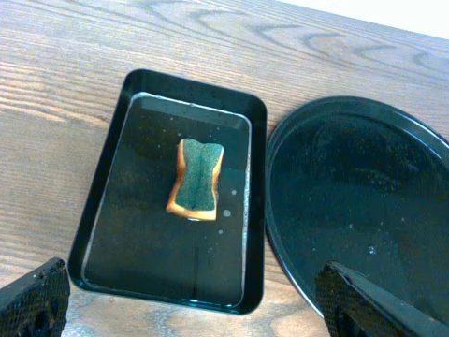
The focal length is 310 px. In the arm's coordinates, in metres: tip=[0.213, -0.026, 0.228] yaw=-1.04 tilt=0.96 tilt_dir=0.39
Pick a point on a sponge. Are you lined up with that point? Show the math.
Sponge: pixel (193, 197)
Spot straight below the gripper: (143, 311)
Error right in the picture ≈ 0.043 m
Error up in the picture ≈ 0.114 m
Picture right, in the arm's axes = (cos(yaw), sin(yaw)) = (cos(-1.04), sin(-1.04)) = (0.506, -0.862)
Picture up, in the arm's axes = (-sin(yaw), cos(yaw)) = (0.862, 0.506)
Move = error right * picture right + error up * picture up = 0.043 * (0.506, -0.862) + 0.114 * (0.862, 0.506) = (0.120, 0.021) m
Goal = tip + move = (0.213, -0.026) + (0.120, 0.021) = (0.333, -0.005) m
Length of the move = sqrt(0.120^2 + 0.021^2) = 0.122 m
Lined up (within 0.02 m)? 0.122 >= 0.02, so no
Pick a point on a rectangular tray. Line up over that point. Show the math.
Rectangular tray: pixel (151, 256)
Spot straight below the gripper: (143, 311)
Error right in the picture ≈ 0.003 m
Error up in the picture ≈ 0.055 m
Picture right, in the arm's axes = (cos(yaw), sin(yaw)) = (cos(-1.04), sin(-1.04)) = (0.506, -0.862)
Picture up, in the arm's axes = (-sin(yaw), cos(yaw)) = (0.862, 0.506)
Move = error right * picture right + error up * picture up = 0.003 * (0.506, -0.862) + 0.055 * (0.862, 0.506) = (0.049, 0.025) m
Goal = tip + move = (0.213, -0.026) + (0.049, 0.025) = (0.262, -0.001) m
Length of the move = sqrt(0.049^2 + 0.025^2) = 0.055 m
Already lined up (within 0.02 m)? 0.055 >= 0.02, so no
